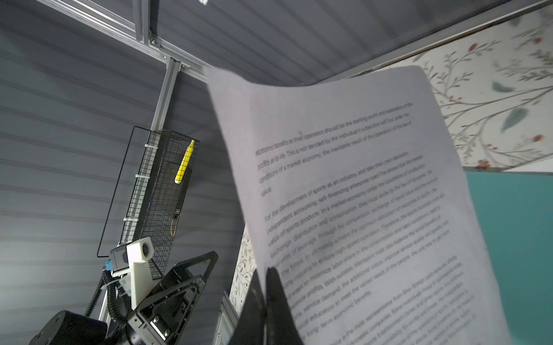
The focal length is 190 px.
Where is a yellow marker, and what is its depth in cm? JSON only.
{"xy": [179, 176], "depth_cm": 51.4}
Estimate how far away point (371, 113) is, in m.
0.132
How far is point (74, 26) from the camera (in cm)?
50.8
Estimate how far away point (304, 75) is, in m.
0.591
